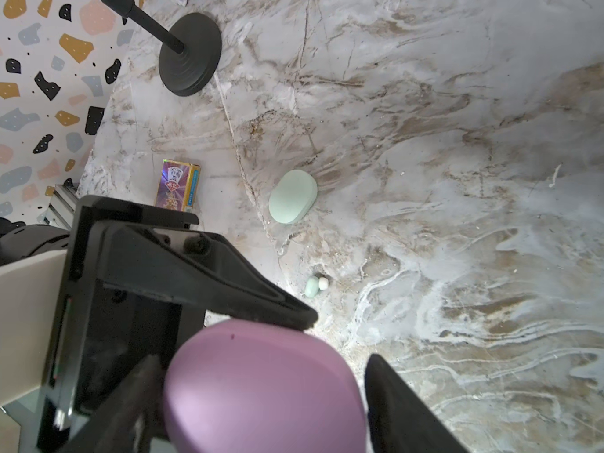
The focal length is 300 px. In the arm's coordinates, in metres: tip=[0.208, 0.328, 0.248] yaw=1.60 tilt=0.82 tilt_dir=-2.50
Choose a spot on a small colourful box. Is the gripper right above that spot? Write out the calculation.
Small colourful box: at (179, 175)
Spot straight below the gripper: (258, 371)
Gap right in the image ≈ -0.253 m
Gap up in the image ≈ 0.141 m
Image right, in the arm's axes = (cos(yaw), sin(yaw)) = (cos(1.60), sin(1.60)) = (-0.029, 1.000)
Image up, in the arm's axes = (-sin(yaw), cos(yaw)) = (-1.000, -0.029)
Move = gap right × image right + gap up × image up = -0.253 × (-0.029, 1.000) + 0.141 × (-1.000, -0.029) = (-0.134, -0.257) m
Goal = tip + move = (0.208, 0.328) + (-0.134, -0.257) = (0.074, 0.071) m
Distance to move = √((-0.134)² + (-0.257)²) = 0.290 m
Lined up (within 0.02 m)? 0.290 ≥ 0.02, so no
